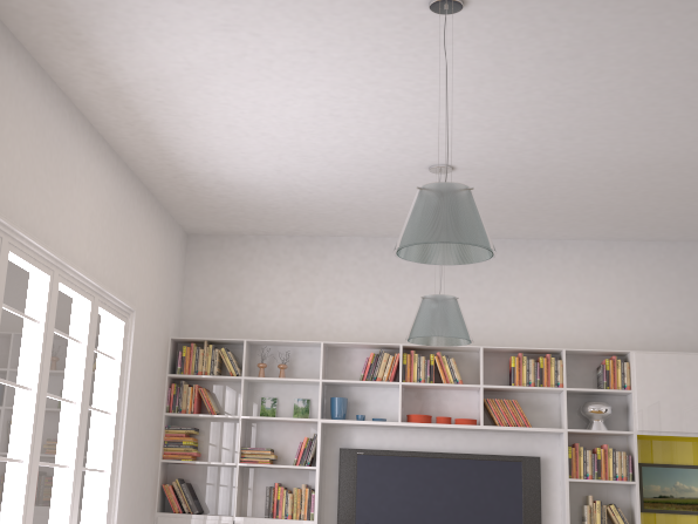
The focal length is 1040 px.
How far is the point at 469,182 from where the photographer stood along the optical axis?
306 inches

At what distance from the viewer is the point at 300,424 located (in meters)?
9.05

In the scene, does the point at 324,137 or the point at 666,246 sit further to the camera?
the point at 666,246

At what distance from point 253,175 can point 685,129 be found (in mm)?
3063

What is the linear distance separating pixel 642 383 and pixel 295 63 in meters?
4.45

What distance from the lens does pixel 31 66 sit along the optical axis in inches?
225

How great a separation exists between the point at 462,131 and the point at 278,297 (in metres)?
3.22

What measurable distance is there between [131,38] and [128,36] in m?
0.02

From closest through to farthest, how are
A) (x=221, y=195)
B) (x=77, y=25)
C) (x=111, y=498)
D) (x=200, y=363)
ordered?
(x=77, y=25) < (x=111, y=498) < (x=221, y=195) < (x=200, y=363)

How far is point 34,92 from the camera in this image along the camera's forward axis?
18.9 ft

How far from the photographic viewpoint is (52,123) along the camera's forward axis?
239 inches

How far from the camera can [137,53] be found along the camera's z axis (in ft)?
18.6

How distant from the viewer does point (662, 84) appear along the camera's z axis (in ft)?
19.4

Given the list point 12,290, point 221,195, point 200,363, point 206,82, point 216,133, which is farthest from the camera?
point 200,363

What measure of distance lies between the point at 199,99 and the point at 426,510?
4197mm

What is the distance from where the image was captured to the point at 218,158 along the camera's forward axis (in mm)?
7416

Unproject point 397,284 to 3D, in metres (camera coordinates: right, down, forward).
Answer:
(0.43, 0.20, 9.36)

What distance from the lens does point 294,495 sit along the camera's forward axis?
870 cm

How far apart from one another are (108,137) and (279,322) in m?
2.90

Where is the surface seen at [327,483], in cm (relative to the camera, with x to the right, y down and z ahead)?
(-19, 187, 893)

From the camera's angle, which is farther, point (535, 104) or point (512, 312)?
point (512, 312)

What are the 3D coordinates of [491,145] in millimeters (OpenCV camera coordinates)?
(949, -777, 6979)

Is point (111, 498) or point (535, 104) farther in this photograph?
point (111, 498)
